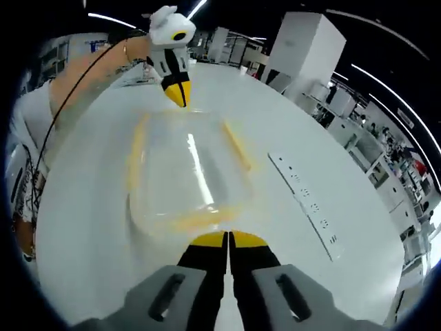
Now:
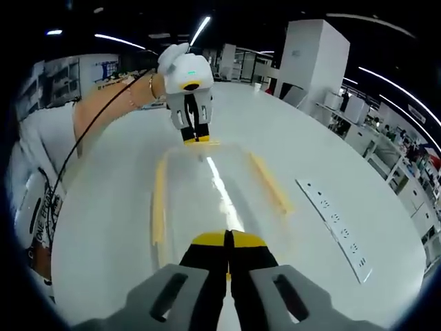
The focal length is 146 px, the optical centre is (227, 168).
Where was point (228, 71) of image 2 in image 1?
[217, 54]
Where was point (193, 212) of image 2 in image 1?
[165, 173]
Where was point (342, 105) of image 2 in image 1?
[328, 97]
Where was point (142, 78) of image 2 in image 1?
moved
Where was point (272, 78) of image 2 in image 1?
[261, 64]
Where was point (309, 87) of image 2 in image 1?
[296, 76]
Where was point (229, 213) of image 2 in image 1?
[199, 176]
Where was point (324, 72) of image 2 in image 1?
[314, 64]
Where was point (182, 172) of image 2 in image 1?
[159, 140]
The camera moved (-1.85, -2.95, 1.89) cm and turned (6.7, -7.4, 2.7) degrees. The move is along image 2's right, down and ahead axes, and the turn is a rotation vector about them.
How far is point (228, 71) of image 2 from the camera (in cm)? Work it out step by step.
Same point in image 1: (217, 54)
Lens distortion: too large to triangulate
Depth by eye ≈ 529.4 cm
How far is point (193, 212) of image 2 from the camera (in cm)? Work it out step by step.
Same point in image 1: (165, 173)
Lens distortion: too large to triangulate
Depth by eye ≈ 22.9 cm
